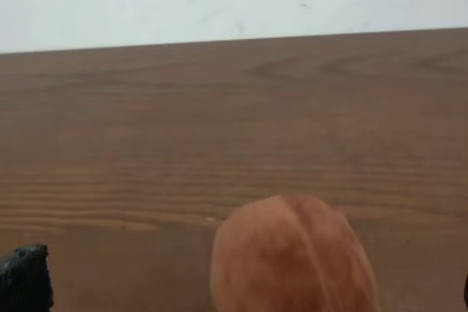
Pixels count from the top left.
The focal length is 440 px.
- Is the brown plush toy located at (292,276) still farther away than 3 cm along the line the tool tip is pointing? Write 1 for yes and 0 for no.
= 1
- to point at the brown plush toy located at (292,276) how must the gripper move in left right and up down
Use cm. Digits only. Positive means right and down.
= +1.9, +7.9
